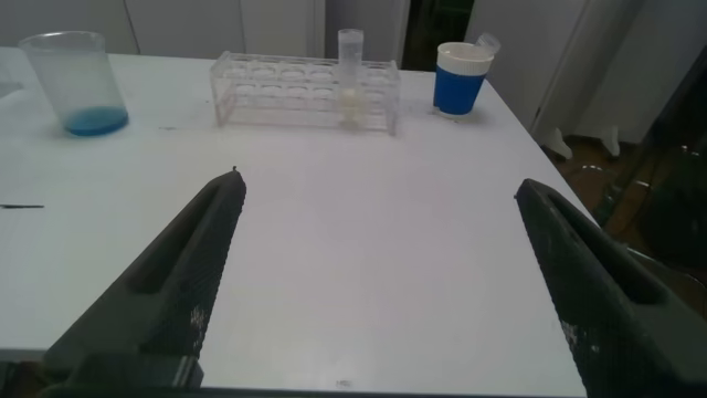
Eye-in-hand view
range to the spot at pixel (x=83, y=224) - 13.0 inches
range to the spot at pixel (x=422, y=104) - 22.2 inches
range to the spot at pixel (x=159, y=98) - 20.8 inches
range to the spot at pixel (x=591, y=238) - 3.6 inches
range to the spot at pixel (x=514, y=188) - 16.2 inches
